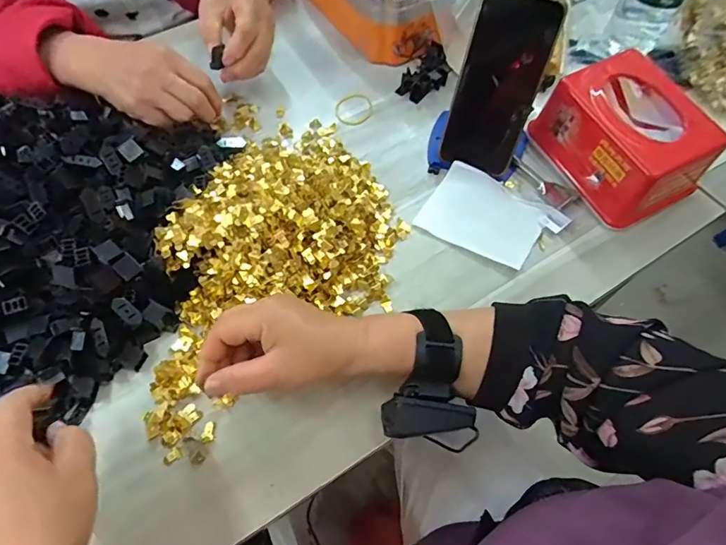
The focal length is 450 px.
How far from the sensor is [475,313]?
35.5 centimetres

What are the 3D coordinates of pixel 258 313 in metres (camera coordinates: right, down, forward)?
(-0.076, 0.031, 0.320)

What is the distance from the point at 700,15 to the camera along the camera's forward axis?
0.543 m

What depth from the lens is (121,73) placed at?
486mm

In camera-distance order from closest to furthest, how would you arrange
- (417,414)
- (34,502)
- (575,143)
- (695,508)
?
1. (695,508)
2. (34,502)
3. (417,414)
4. (575,143)

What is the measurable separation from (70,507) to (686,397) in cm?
37.7

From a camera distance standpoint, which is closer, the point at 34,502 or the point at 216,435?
the point at 34,502

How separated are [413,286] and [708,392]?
0.792 ft

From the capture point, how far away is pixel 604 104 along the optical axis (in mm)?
443

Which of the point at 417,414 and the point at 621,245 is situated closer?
the point at 417,414

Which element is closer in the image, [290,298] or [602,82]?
[290,298]

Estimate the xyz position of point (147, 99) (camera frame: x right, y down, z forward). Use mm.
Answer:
(-227, -177, 488)

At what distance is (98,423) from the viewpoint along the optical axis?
357 mm

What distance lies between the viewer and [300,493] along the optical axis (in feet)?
1.111

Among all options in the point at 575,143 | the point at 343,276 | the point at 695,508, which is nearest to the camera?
the point at 695,508

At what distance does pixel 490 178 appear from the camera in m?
0.485

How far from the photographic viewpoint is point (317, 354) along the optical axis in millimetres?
317

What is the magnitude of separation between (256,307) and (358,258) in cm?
14.5

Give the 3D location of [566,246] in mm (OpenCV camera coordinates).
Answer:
(199, -23, 452)

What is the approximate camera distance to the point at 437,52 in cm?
58.7

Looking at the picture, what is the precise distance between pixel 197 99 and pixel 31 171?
0.177 metres

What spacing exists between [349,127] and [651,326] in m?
0.367

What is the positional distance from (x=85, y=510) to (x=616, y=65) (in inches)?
22.75
